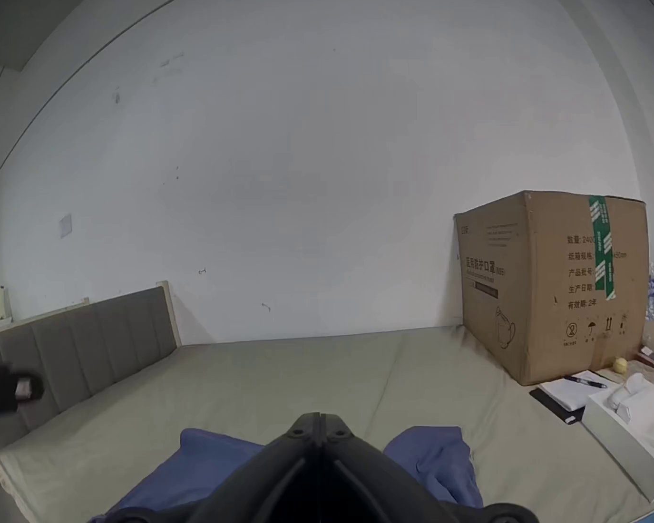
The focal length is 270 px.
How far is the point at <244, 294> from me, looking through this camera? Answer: 130.8 cm
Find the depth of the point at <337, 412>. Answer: 57.4 cm
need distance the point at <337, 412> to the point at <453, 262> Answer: 87.2 cm
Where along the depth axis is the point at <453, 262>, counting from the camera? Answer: 115.0 cm
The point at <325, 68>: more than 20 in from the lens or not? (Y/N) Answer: Y
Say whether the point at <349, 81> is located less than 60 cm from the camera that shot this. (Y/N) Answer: N
